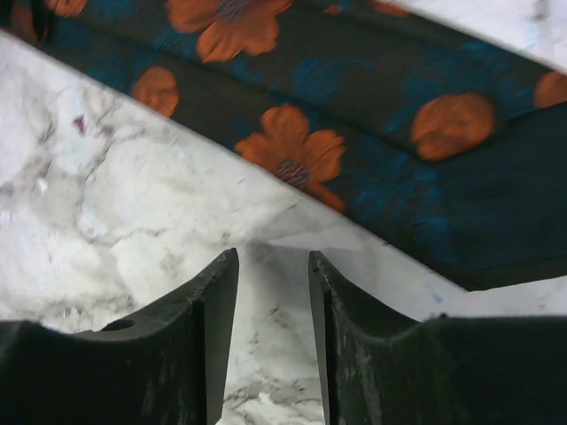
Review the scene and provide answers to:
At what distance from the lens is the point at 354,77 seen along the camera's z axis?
4.65 inches

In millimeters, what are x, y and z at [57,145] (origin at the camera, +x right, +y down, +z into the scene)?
(-119, -36, 179)

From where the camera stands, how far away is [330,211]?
14.5 centimetres

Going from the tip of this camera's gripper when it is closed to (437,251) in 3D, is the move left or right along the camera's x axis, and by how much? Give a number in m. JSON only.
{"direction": "right", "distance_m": 0.062}

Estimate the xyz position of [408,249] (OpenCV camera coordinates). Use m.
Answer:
(0.048, 0.013, 0.135)

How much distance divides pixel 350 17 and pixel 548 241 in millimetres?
103

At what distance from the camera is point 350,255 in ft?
0.482

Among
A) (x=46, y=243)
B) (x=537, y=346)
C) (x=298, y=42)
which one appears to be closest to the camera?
(x=537, y=346)

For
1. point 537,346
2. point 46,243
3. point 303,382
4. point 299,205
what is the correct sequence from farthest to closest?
point 46,243, point 303,382, point 299,205, point 537,346

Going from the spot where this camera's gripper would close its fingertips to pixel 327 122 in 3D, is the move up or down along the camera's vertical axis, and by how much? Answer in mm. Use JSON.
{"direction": "up", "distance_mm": 53}

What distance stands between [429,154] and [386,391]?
0.090 metres

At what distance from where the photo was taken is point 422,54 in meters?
0.113

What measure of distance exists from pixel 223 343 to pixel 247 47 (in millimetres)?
106

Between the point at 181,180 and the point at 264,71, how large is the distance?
2.55 inches

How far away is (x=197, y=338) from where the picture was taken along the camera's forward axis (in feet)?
0.278

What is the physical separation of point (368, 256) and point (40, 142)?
6.97 inches

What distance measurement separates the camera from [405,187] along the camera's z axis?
0.125 meters

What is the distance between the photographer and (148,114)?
0.158 metres

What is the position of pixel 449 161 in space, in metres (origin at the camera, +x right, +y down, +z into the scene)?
(0.056, -0.018, 0.118)

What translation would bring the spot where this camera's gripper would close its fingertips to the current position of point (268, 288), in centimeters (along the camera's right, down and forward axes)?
(-0.2, 1.5, 1.4)

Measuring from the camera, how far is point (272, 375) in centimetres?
17.5

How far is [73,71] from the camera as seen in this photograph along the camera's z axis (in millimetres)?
164

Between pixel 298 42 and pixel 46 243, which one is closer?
pixel 298 42

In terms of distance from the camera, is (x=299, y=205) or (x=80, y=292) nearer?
(x=299, y=205)

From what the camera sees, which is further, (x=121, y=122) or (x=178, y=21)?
(x=121, y=122)

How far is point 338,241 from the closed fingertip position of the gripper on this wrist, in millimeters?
29

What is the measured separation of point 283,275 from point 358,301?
7.2cm
